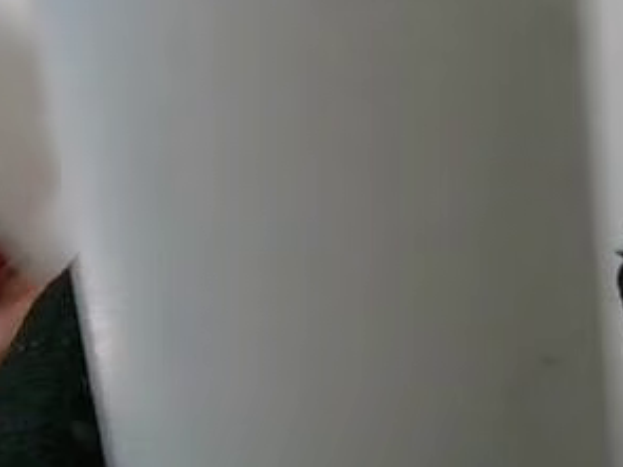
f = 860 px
Query: How much is the distance from the spot at (317, 129) to the spot at (505, 389), in centimetres? Round it. Number only.
Result: 2
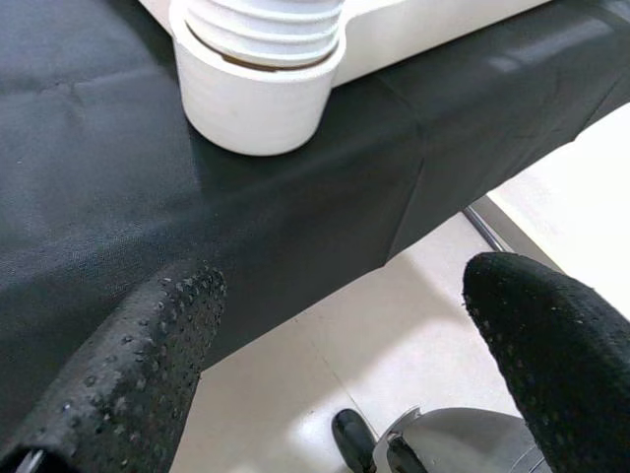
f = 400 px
Query: How much is the distance from the spot at (503, 285) to the spot at (438, 183), in centimetres? Round it. Number only.
Result: 22
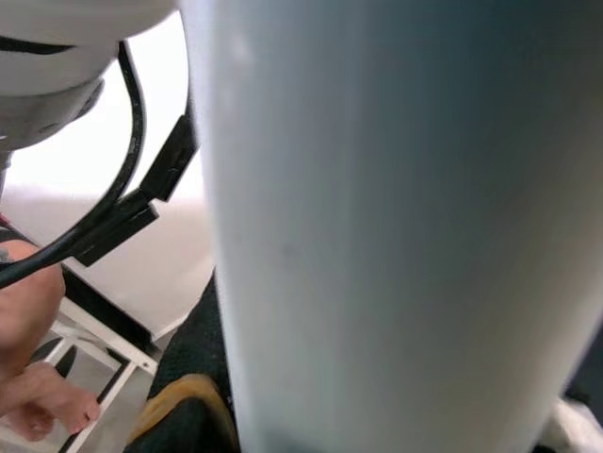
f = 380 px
Query: How much is the distance from the spot at (391, 175) to the spot at (517, 413), in centimetres? Round it. Number only.
Result: 5
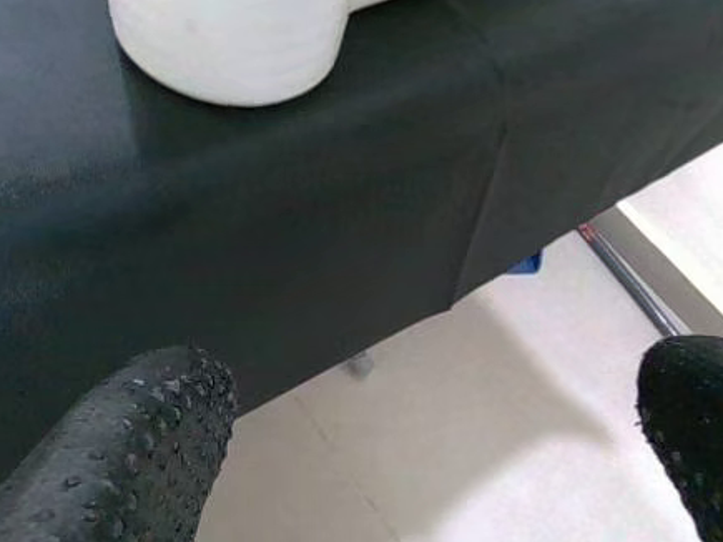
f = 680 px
Query: How much is the distance from the spot at (615, 34) to the spot at (442, 246), in centimetres? Round it. Number only.
Result: 10
